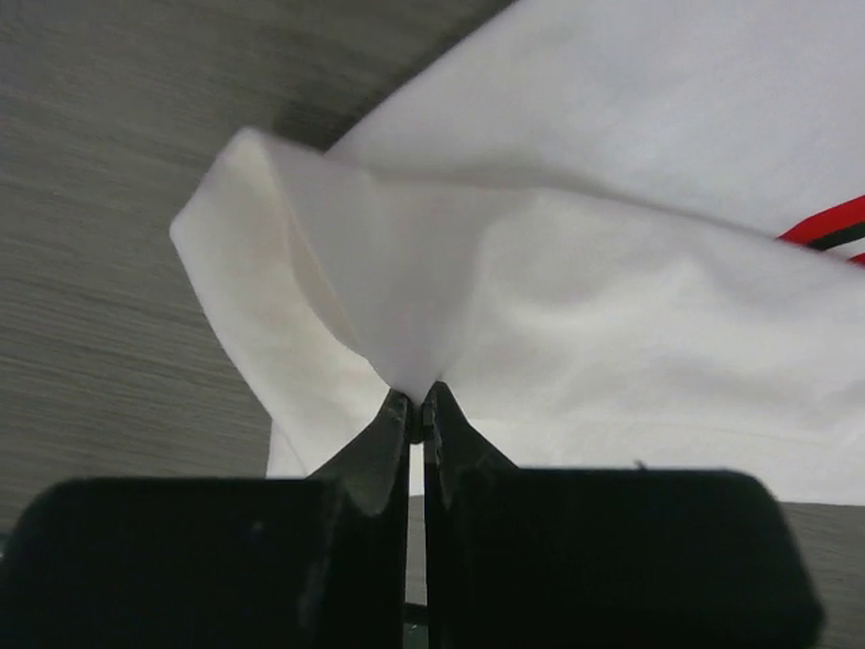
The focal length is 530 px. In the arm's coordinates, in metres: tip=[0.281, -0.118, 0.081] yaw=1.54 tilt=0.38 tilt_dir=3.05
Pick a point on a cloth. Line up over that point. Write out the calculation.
Cloth: at (542, 233)
Where the gripper would land: (418, 297)
Error right in the picture: about 0.045 m
Error up in the picture: about 0.025 m
Picture right, in the arm's axes = (cos(yaw), sin(yaw)) = (cos(1.54), sin(1.54)) = (0.031, 1.000)
Picture up, in the arm's axes = (-sin(yaw), cos(yaw)) = (-1.000, 0.031)
Move = error right * picture right + error up * picture up = 0.045 * (0.031, 1.000) + 0.025 * (-1.000, 0.031) = (-0.024, 0.046) m
New position = tip + move = (0.281, -0.118) + (-0.024, 0.046) = (0.257, -0.072) m
Distance to move = sqrt((-0.024)^2 + 0.046^2) = 0.052 m
Lined up before moving (within 0.02 m)? 0.052 >= 0.02, so no
